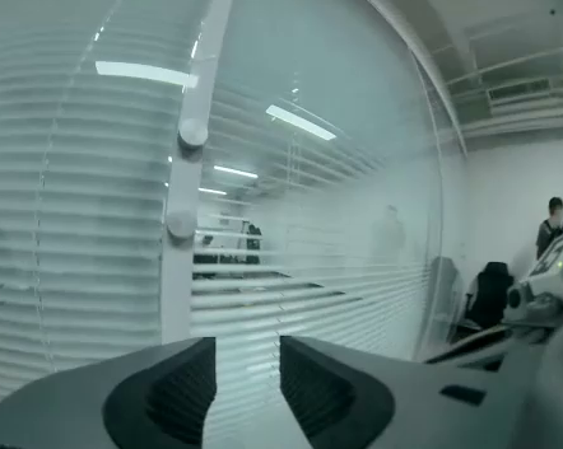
1. What distance separates the knobs at x=194, y=134 from the camera, in cm?
19.6 cm
2. is the post at x=172, y=283 nearer to camera compared to the spot at x=232, y=363
True or false?
true
3. Need to know the nearer one: the spot at x=83, y=155 or the spot at x=215, y=138.
the spot at x=83, y=155
4. Tell me if the spot at x=198, y=83 is nearer to the camera than 11 cm. True or false?
false
5. Range to the spot at x=166, y=214, in cm?
18.6 cm
6. Report the depth value at the spot at x=212, y=151. Give it in cm.
25.2 cm
7. how far away is the spot at x=131, y=331 from the camera in this shot
Give it in cm.
17.0 cm
